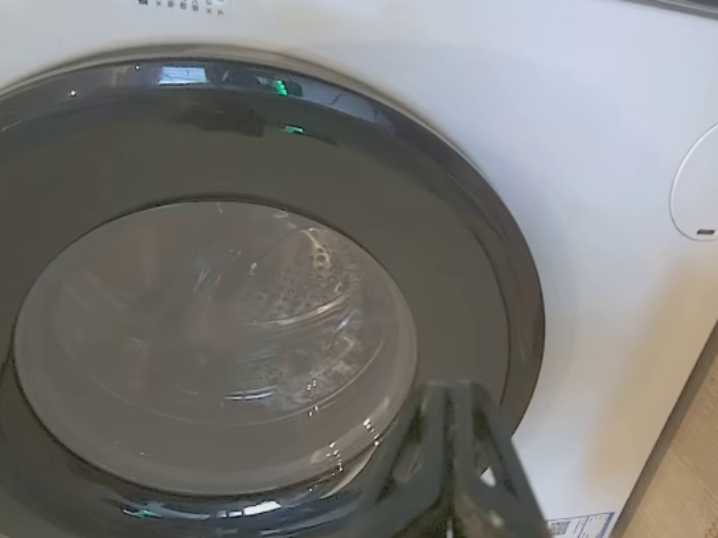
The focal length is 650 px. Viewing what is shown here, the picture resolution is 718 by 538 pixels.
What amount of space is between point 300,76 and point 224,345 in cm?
25.0

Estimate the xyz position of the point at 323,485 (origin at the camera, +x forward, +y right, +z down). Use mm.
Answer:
(600, -33, 200)

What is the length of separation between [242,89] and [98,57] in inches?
3.60

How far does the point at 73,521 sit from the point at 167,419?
10.9 cm

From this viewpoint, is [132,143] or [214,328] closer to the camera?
[132,143]

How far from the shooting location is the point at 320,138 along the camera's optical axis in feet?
1.312

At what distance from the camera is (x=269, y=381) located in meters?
0.572

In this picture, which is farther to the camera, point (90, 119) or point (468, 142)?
point (468, 142)

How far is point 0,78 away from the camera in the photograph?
0.402 metres

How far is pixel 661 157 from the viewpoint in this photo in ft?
1.582

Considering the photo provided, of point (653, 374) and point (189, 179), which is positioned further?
point (653, 374)

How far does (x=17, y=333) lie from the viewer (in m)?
0.494

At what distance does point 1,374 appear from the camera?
1.649 ft

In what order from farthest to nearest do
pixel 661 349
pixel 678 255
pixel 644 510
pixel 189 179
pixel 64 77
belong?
pixel 644 510
pixel 661 349
pixel 678 255
pixel 189 179
pixel 64 77

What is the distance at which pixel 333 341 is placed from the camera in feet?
1.823

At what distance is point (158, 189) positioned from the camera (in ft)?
1.386

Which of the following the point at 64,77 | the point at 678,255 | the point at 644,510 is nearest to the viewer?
the point at 64,77

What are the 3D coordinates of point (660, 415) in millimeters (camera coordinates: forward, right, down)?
(635, 310, 152)

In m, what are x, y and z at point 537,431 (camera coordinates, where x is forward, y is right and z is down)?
(0.614, 0.173, 0.159)

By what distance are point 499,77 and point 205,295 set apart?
0.889ft

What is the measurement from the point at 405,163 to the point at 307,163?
0.199ft

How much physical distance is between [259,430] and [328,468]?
0.072m

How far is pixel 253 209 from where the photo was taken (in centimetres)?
47.2
